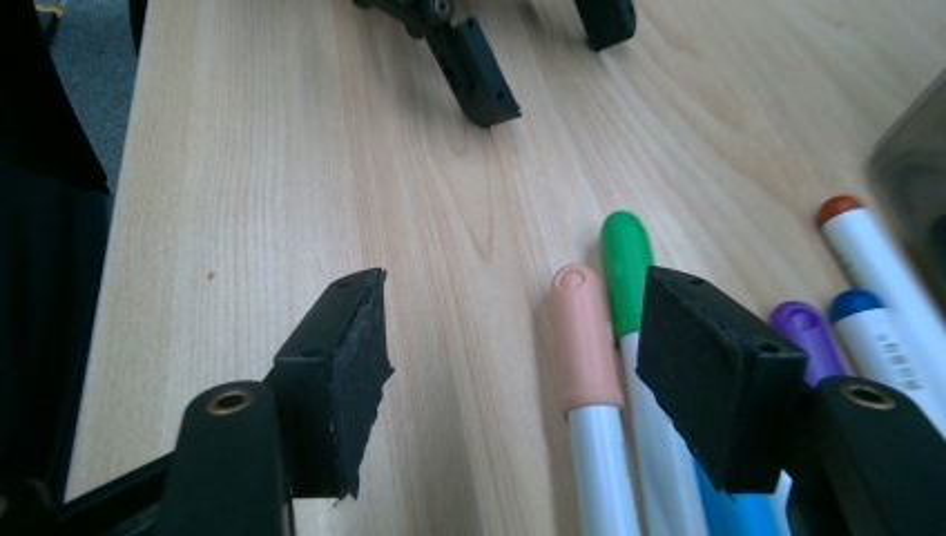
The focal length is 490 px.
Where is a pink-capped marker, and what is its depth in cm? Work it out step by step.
Position in the image: (592, 398)
Endpoints: (563, 405), (620, 397)
Span in pixels = √((620 - 563)² + (405 - 397)²) = 58 px
Physical span ≈ 1.6 cm
Distance from the camera = focal length × physical span / span in pixels = 490 × 1.6 / 58 = 13.5 cm
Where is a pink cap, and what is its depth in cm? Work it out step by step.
Position in the image: (578, 309)
Endpoints: (556, 340), (609, 333)
Span in pixels = √((609 - 556)² + (340 - 333)²) = 53 px
Physical span ≈ 1.6 cm
Distance from the camera = focal length × physical span / span in pixels = 490 × 1.6 / 53 = 14.8 cm
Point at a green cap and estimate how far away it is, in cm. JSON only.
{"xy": [625, 244], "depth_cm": 16.3}
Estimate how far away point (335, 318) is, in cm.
7.8
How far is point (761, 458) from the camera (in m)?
0.071
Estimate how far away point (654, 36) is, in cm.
24.6
